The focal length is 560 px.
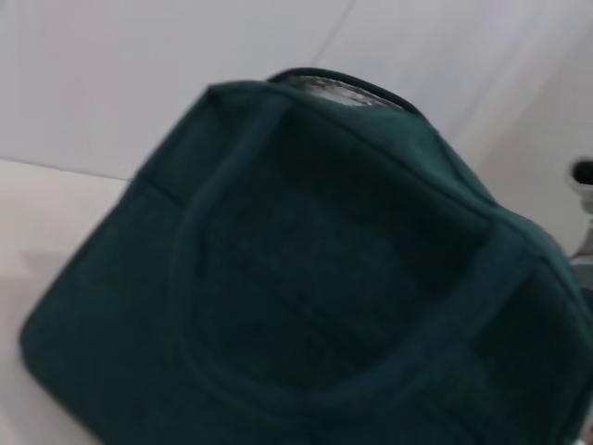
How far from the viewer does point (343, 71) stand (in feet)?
2.48

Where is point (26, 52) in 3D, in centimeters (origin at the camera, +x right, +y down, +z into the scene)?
(-19.3, -12.7, 41.7)

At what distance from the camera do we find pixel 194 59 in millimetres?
547

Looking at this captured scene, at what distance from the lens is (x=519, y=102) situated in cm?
155.0

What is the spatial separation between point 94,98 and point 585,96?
1517mm

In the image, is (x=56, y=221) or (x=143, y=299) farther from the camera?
(x=56, y=221)

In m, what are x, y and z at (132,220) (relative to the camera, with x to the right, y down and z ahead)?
(-0.081, -0.003, 0.291)

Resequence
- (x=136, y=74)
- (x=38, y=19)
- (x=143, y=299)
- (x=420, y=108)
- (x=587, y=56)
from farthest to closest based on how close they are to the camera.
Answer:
1. (x=587, y=56)
2. (x=420, y=108)
3. (x=136, y=74)
4. (x=38, y=19)
5. (x=143, y=299)

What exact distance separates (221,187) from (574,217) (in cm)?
157.4

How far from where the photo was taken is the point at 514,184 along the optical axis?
1.67m

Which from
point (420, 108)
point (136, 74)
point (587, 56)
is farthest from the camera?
point (587, 56)

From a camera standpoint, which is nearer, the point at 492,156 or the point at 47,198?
the point at 47,198

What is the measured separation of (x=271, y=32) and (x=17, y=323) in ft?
1.36

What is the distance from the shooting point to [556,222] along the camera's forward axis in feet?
5.33

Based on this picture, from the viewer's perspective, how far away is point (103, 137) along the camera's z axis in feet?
1.72

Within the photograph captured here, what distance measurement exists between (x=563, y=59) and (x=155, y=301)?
166.9cm

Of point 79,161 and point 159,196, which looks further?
point 79,161

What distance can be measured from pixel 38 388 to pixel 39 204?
18.8cm

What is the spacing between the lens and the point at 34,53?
0.42 m

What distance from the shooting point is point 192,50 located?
53.7 cm

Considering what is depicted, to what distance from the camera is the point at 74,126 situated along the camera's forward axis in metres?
0.49

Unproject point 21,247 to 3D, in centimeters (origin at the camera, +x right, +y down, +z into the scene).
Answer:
(-17.3, 1.5, 36.7)

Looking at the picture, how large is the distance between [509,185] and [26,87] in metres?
1.50
